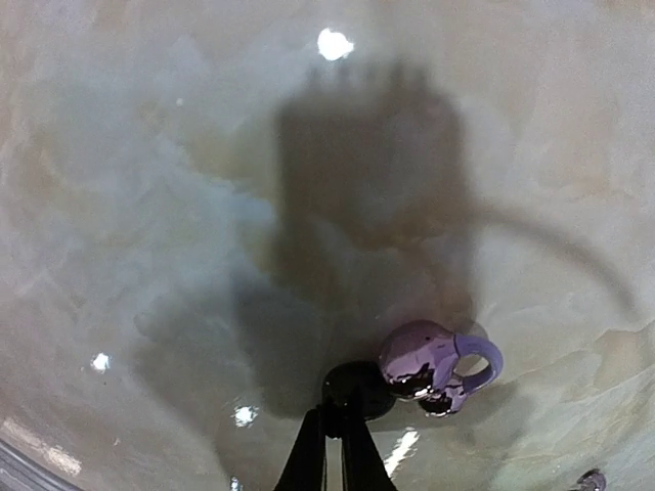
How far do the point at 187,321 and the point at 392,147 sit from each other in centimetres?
6.5

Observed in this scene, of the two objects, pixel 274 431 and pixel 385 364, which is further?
pixel 274 431

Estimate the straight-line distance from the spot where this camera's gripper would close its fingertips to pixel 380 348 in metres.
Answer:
0.031

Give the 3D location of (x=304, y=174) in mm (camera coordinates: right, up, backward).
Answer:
(-5, 14, -68)

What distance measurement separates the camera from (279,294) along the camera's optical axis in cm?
7.9

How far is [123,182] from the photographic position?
2.79 inches

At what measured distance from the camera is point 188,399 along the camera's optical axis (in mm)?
96

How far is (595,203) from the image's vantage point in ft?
0.215

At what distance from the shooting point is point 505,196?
0.067 meters

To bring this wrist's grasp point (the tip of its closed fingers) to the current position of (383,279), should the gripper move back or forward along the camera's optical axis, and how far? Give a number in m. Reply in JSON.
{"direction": "back", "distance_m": 0.017}

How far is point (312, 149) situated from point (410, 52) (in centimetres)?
2.7

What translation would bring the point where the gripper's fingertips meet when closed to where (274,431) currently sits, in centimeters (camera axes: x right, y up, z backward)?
(-1.8, -0.6, -0.5)

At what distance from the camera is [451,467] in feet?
0.338

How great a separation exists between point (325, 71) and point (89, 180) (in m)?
0.062

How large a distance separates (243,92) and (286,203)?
0.024 meters

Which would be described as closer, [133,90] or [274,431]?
[133,90]

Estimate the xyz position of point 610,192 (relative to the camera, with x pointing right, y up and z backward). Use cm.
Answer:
(6.7, 1.2, -6.4)

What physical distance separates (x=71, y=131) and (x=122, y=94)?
19 millimetres

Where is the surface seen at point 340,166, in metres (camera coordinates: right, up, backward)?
(0.002, 0.015, -0.067)

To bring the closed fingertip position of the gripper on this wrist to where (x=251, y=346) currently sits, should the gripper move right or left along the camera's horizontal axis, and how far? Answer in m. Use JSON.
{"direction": "left", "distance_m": 0.021}

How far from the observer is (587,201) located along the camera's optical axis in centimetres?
6.6

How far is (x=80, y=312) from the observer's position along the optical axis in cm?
8.7

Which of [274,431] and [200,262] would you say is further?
[274,431]

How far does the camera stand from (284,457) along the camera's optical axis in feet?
0.219

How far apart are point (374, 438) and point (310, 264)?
4.4 centimetres
